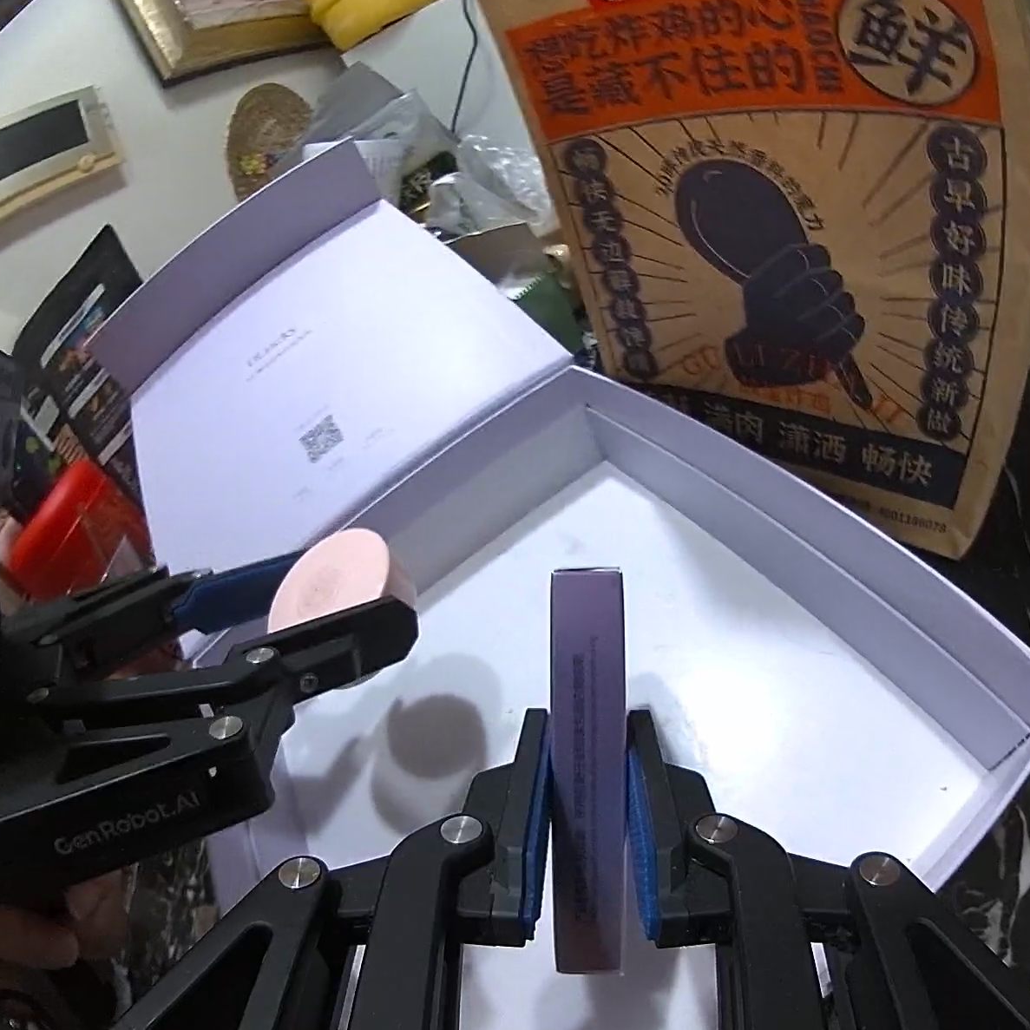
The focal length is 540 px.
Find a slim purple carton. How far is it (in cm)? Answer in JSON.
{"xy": [589, 686], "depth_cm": 10.2}
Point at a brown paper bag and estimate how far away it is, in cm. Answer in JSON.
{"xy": [780, 252], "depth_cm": 12.6}
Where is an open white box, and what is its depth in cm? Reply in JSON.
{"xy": [894, 555], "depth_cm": 12.0}
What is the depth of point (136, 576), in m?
0.142
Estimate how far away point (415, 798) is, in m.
0.181
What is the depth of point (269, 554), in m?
0.201
